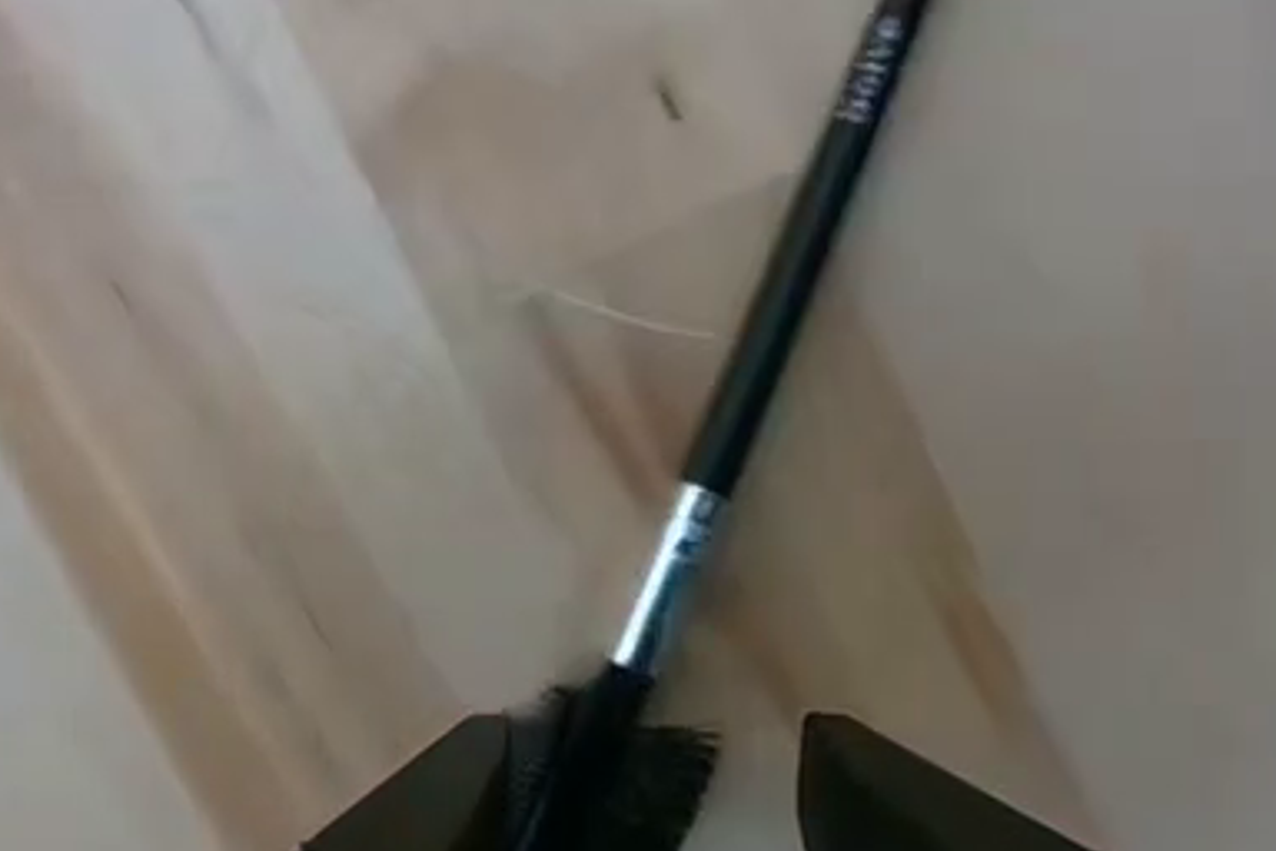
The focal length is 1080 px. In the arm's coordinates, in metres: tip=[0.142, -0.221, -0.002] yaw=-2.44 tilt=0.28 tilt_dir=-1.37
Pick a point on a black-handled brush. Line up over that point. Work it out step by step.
Black-handled brush: at (772, 327)
Where the gripper would land: (643, 732)
Gap right in the image ~ 0.015 m
Gap up in the image ~ 0.045 m
Image right, in the arm's axes = (cos(yaw), sin(yaw)) = (cos(-2.44), sin(-2.44)) = (-0.764, -0.645)
Image up, in the arm's axes = (-sin(yaw), cos(yaw)) = (0.645, -0.764)
Move = gap right * image right + gap up * image up = 0.015 * (-0.764, -0.645) + 0.045 * (0.645, -0.764) = (0.018, -0.044) m
Target = tip + move = (0.142, -0.221) + (0.018, -0.044) = (0.160, -0.265) m
Length of the move = sqrt(0.018**2 + (-0.044)**2) = 0.048 m
Lined up to begin with (within 0.02 m)? 0.048 >= 0.02, so no
